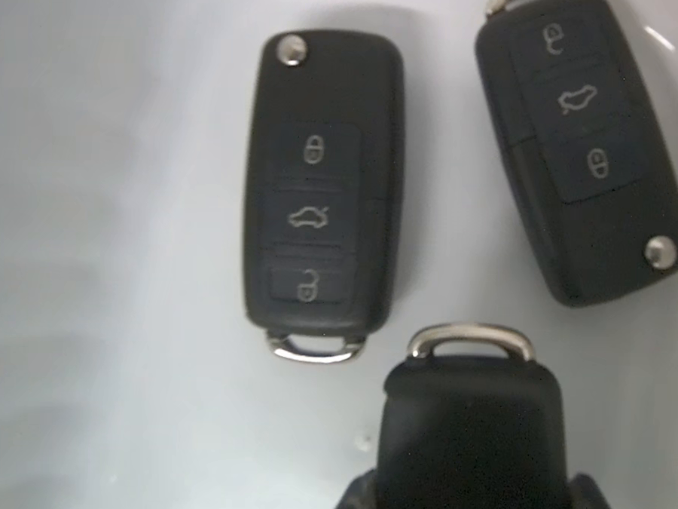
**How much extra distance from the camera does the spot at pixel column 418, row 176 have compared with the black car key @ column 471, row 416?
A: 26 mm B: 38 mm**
B

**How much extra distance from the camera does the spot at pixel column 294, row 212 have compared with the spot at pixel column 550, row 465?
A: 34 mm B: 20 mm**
A

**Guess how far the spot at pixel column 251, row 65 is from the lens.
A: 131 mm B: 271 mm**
A

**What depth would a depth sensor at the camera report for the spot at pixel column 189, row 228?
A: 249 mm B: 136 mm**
B

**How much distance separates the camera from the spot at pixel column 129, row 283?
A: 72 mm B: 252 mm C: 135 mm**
C

